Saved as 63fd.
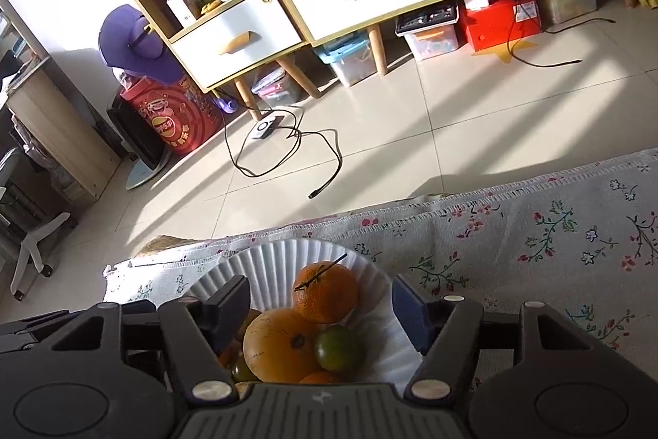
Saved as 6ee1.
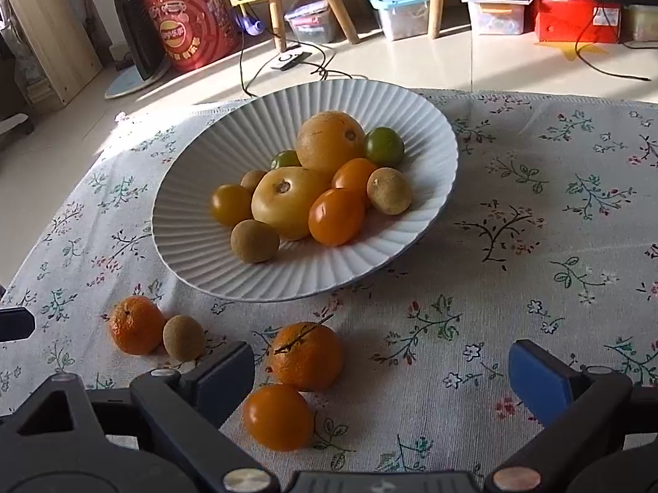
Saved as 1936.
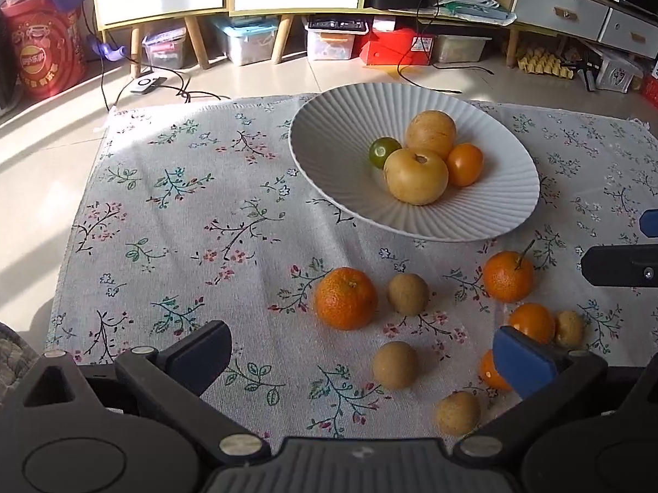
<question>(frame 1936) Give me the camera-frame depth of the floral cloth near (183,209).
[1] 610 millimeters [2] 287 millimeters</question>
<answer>[2]</answer>
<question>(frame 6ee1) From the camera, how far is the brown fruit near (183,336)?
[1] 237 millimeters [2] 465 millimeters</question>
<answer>[1]</answer>
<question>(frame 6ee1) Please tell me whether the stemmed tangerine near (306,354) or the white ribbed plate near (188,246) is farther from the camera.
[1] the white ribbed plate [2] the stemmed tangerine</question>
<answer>[1]</answer>
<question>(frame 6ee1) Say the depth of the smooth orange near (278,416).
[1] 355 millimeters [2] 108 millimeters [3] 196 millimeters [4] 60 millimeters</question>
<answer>[3]</answer>
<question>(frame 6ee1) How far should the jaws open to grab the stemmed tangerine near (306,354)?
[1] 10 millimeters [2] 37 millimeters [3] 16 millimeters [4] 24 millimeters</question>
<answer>[2]</answer>
